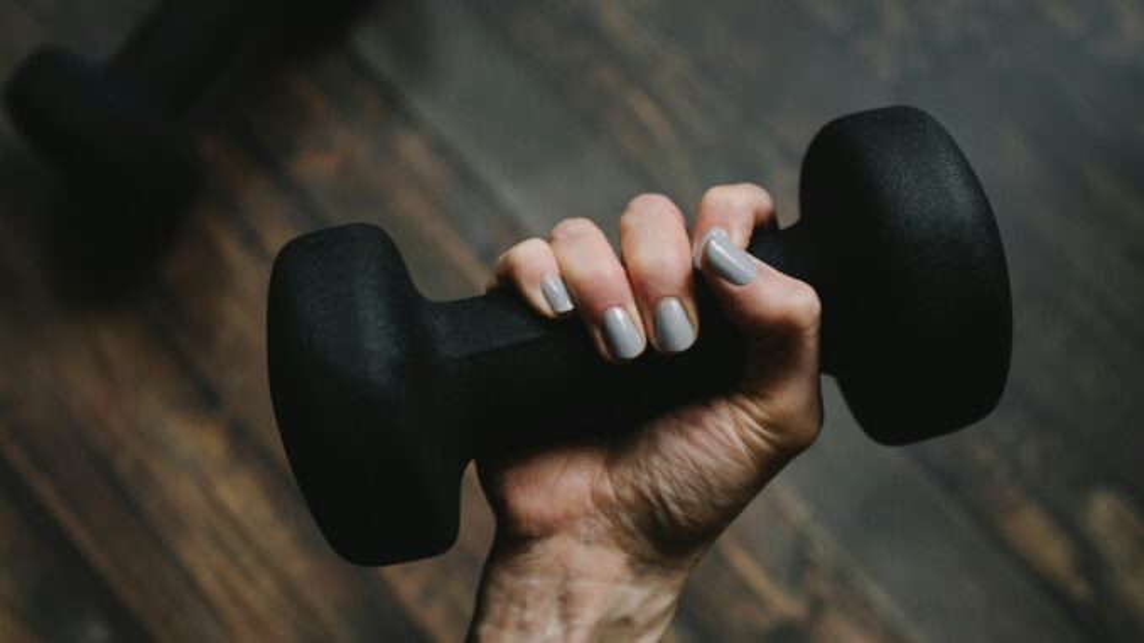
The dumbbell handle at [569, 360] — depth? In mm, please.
About 373 mm.

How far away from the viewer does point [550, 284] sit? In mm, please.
About 374 mm.

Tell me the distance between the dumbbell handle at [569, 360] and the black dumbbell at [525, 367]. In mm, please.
About 12 mm.

